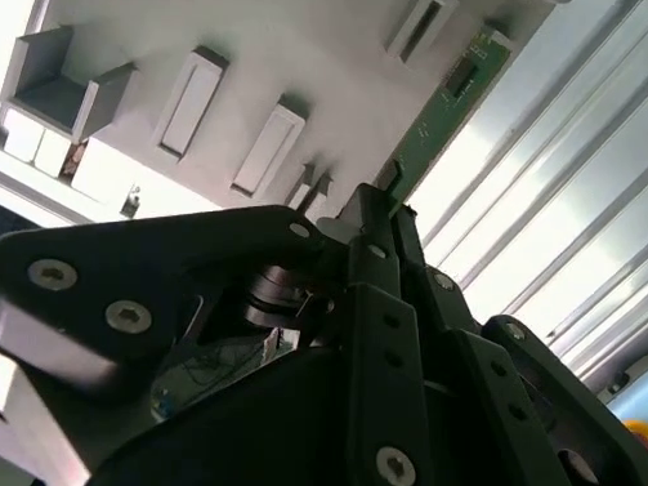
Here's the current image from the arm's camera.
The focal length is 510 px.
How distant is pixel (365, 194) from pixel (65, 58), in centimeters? Approximately 19.8 cm.
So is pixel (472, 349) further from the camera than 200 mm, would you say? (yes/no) No.
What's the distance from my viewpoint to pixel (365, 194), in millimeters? Approximately 152 mm.
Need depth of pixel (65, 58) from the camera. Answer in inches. Approximately 10.4 in.
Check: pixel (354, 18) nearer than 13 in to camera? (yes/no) Yes.
